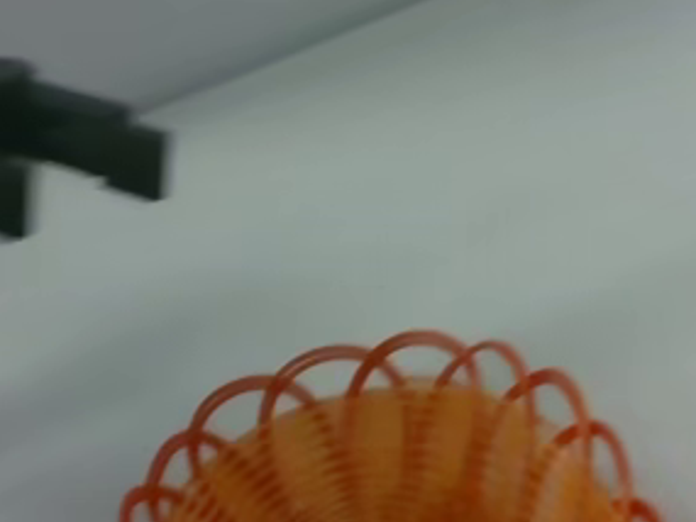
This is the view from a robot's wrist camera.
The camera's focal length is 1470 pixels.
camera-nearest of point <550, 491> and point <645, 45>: point <550, 491>
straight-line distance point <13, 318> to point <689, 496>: 13.5 inches
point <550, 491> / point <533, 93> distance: 14.5 inches
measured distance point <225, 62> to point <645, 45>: 10.5 inches
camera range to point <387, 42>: 33.9 inches
